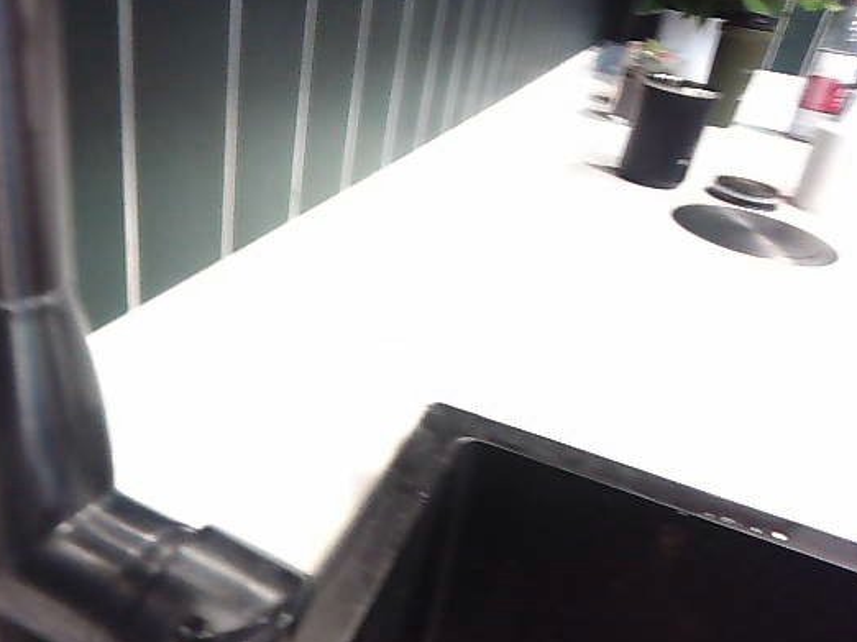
If the camera had to face the round dark disc squarely, which way would it rotate, right or left? right
Would a gripper entering from the right border of the photo reach the round dark disc sooner than one entering from the left border? yes
If the photo is cropped starting at the lower edge, would the black cup be removed before the round dark disc? no
